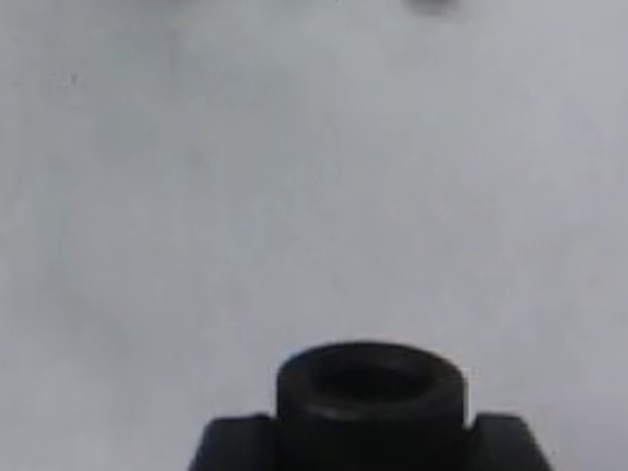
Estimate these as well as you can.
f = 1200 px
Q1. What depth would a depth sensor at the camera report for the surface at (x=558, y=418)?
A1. 0.272 m

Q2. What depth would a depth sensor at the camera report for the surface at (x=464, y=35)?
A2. 0.283 m

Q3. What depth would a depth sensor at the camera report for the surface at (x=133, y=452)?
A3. 0.306 m

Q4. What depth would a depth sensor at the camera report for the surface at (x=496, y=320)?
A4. 0.276 m

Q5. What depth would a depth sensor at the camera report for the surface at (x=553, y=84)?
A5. 0.276 m

